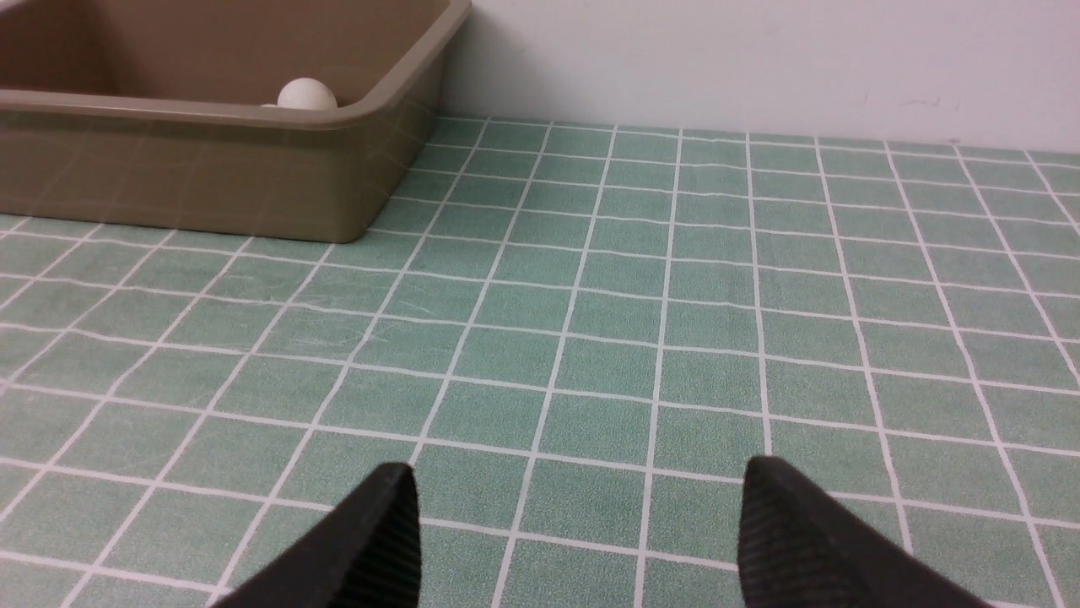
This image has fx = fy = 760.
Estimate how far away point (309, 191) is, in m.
0.411
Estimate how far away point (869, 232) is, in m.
0.460
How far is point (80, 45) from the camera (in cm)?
55.4
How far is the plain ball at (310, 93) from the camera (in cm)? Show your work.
True size ≈ 3.5 cm
Endpoints: (280, 92), (333, 95)
Size in the image = √((333 − 280)² + (95 − 92)²) = 53 px
Depth = focal length × true size ÷ size in the image = 760 × 3.5 ÷ 53 = 50.2 cm
